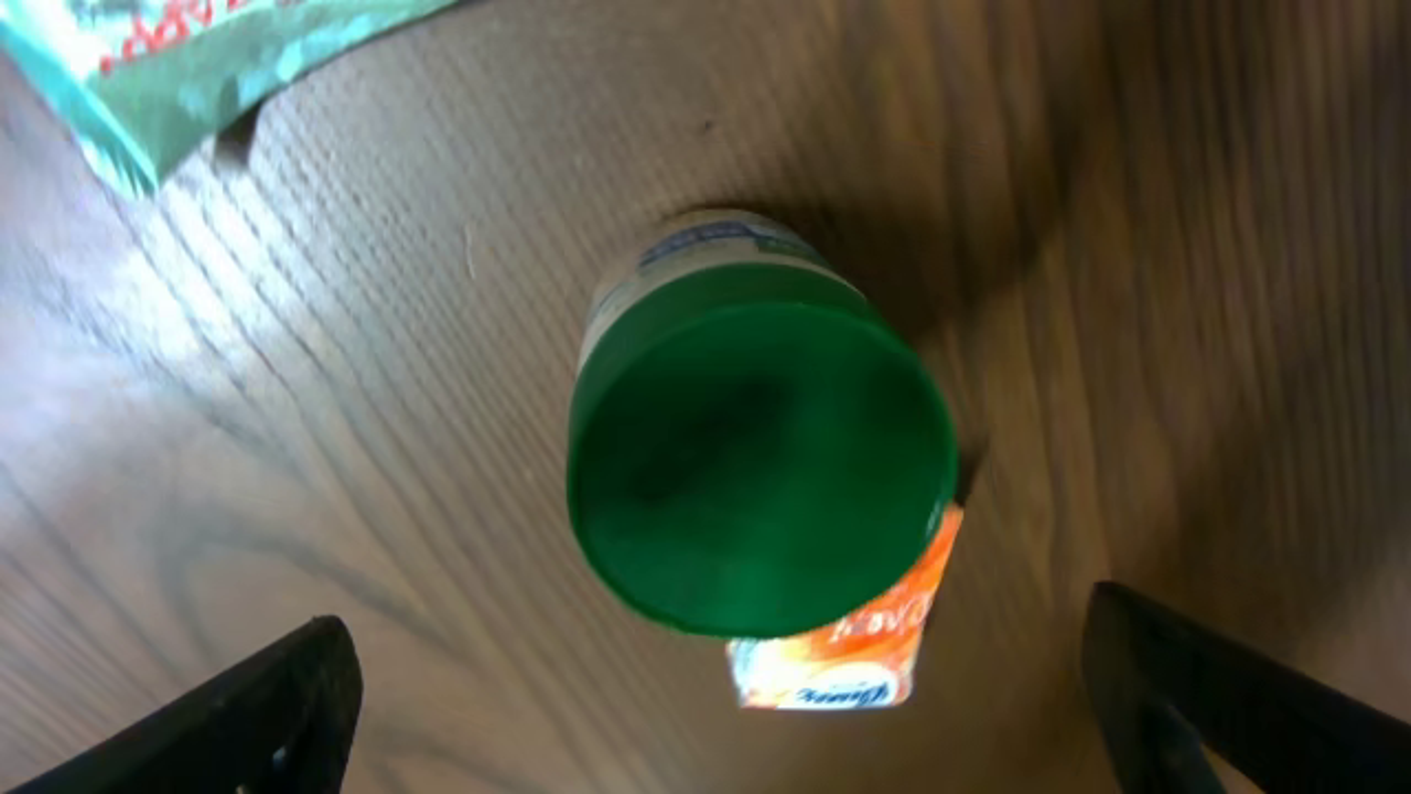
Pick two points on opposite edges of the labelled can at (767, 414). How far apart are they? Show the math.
Real size ≈ 6.3 cm
Opposite edges: (603, 579), (871, 311)
Size in the image = √((871 - 603)² + (579 - 311)²) = 379 px
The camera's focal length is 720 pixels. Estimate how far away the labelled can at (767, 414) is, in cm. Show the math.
Depth = focal length · real size / size in the image = 720 · 6.3 / 379 = 12.0 cm
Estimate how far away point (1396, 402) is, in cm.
22.7
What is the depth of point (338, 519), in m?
0.211
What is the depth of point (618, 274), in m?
0.171
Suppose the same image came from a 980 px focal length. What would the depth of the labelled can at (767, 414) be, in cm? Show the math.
Depth = focal length · real size / size in the image = 980 · 6.3 / 379 = 16.3 cm
